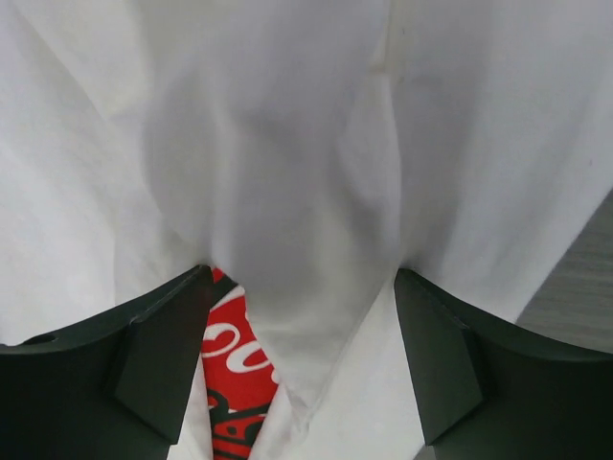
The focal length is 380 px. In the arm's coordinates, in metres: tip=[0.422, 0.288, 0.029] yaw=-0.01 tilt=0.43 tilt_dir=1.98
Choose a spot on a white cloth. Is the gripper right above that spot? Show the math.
White cloth: pixel (335, 143)
Where the gripper would land: (300, 274)
Error right in the picture ≈ 0.012 m
Error up in the picture ≈ 0.054 m
Picture right, in the arm's axes = (cos(yaw), sin(yaw)) = (cos(-0.01), sin(-0.01)) = (1.000, -0.010)
Picture up, in the arm's axes = (-sin(yaw), cos(yaw)) = (0.010, 1.000)
Move = error right × picture right + error up × picture up = 0.012 × (1.000, -0.010) + 0.054 × (0.010, 1.000) = (0.013, 0.054) m
Target = tip + move = (0.422, 0.288) + (0.013, 0.054) = (0.435, 0.342) m
Length of the move = √(0.013² + 0.054²) = 0.056 m
Lined up (within 0.02 m)? 0.056 ≥ 0.02, so no
